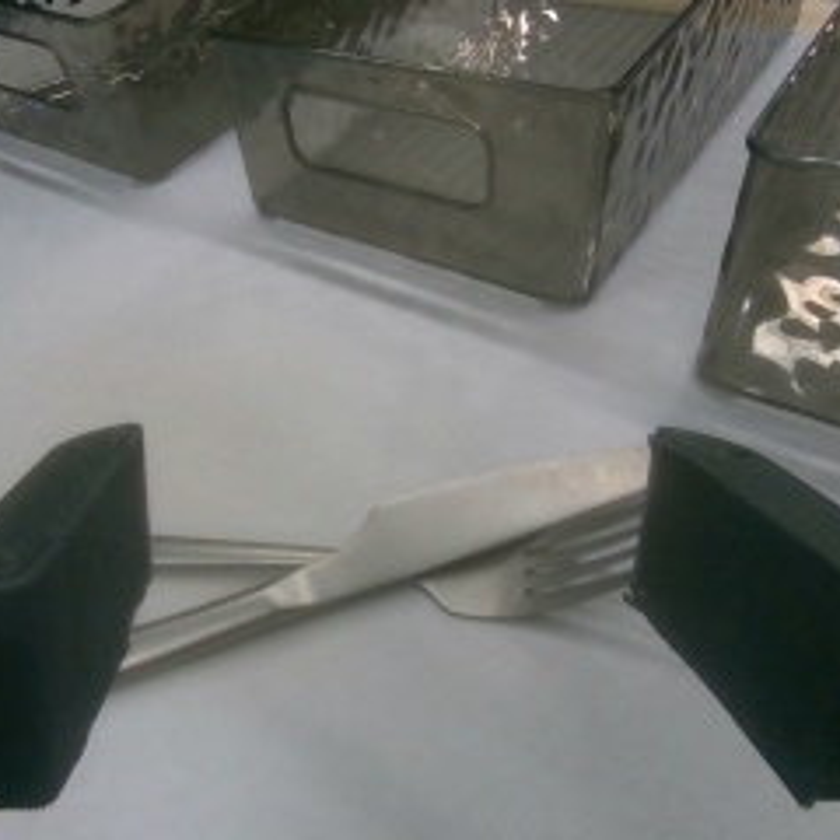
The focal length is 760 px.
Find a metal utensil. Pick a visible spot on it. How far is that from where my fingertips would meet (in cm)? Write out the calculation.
Where the fingertips would meet: pixel (384, 464), depth ≈ 11.2 cm
Metal utensil: pixel (467, 516), depth ≈ 20.5 cm
Forward = object depth - fingertip depth = 20.5 - 11.2 = 9.3 cm
Right of the fingertips ≈ 3.0 cm
Down from the fingertips ≈ 1.9 cm
Straight-line distance = sqrt(forward^2 + right^2 + down^2) = sqrt(9.3^2 + 3.0^2 + 1.9^2) = 10.0 cm
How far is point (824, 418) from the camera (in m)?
0.211
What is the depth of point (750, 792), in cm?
15.6
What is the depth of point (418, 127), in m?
0.243
